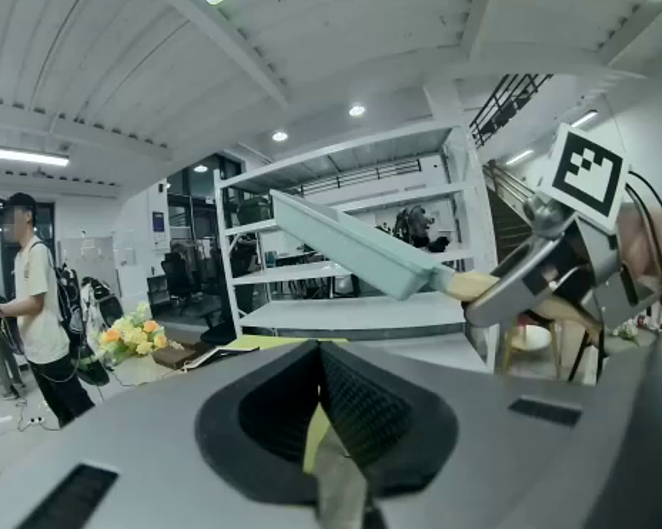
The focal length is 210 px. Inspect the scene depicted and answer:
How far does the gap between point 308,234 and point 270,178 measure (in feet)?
5.699

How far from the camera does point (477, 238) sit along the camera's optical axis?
1554mm

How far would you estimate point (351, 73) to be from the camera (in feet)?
5.377

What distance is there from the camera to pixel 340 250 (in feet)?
0.633

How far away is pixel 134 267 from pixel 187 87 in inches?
125.86

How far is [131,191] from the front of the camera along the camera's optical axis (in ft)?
9.159

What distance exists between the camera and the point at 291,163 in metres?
1.429

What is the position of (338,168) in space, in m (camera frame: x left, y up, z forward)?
(-0.081, 0.858, 1.816)

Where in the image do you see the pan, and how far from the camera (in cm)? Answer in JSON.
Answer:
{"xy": [350, 248], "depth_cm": 18.7}

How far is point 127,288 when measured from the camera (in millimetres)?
2774

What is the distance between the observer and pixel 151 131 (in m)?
1.777

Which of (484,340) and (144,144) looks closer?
(484,340)

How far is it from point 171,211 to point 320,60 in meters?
4.852

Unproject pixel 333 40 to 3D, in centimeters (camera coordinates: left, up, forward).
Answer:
(-6.7, 184.8, 123.4)

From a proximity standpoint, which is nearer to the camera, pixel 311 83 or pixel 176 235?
pixel 311 83

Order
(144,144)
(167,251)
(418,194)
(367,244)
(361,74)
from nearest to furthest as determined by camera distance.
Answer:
(367,244), (418,194), (361,74), (144,144), (167,251)

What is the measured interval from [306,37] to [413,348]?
276.3 centimetres

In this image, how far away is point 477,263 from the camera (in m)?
1.595
